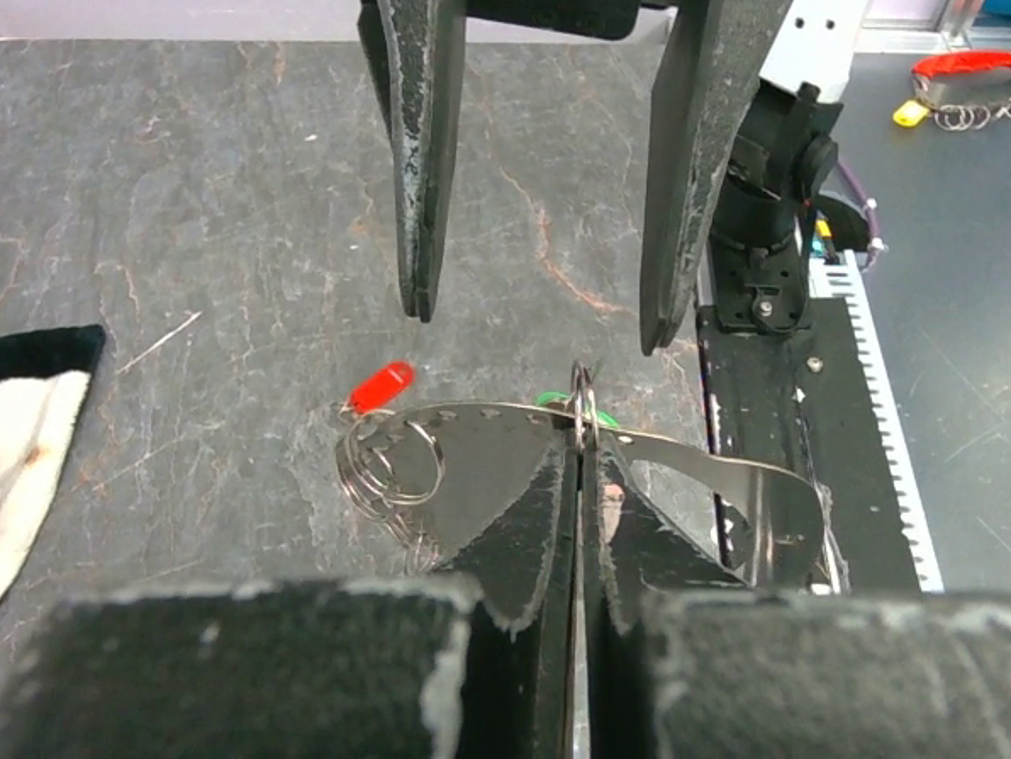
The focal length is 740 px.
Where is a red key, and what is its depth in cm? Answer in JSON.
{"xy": [390, 377], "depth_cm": 50.8}
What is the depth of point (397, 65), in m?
0.114
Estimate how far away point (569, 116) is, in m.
0.675
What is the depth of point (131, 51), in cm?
71.9
